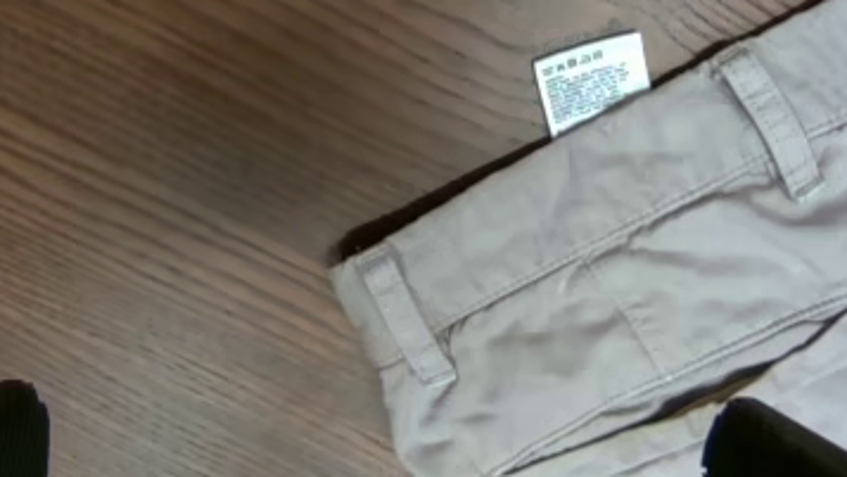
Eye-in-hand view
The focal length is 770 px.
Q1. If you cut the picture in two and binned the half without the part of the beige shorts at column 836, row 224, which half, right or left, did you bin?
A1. Left.

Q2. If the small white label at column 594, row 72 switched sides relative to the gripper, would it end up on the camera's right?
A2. No.

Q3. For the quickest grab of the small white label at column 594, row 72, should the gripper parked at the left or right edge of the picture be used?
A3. Right.

